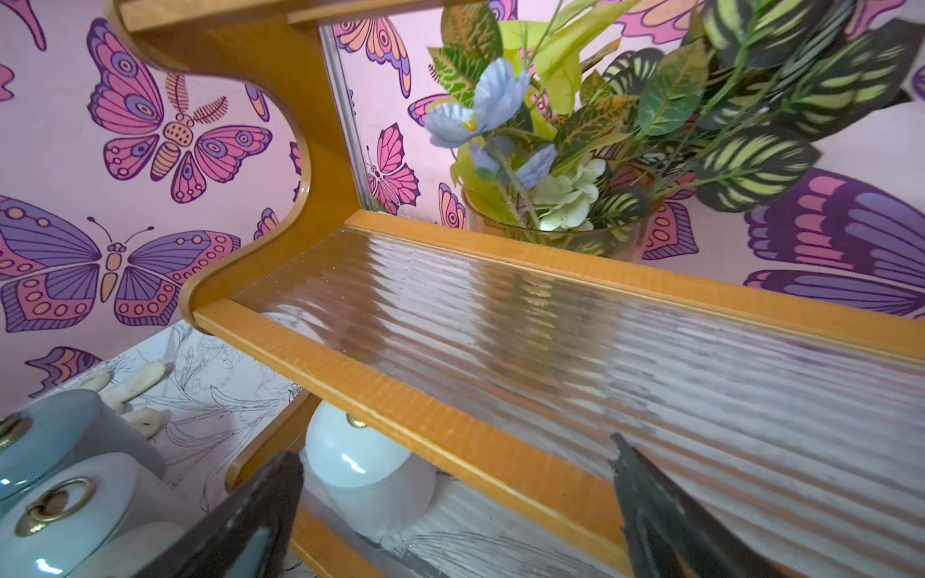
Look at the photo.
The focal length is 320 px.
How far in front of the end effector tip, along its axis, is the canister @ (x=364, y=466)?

6.1 centimeters.

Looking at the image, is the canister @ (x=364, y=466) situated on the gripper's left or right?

Pretty sure it's left.

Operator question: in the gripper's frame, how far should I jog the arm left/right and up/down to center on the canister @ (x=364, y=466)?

The gripper should go 5.3 centimeters left and 8.3 centimeters down.

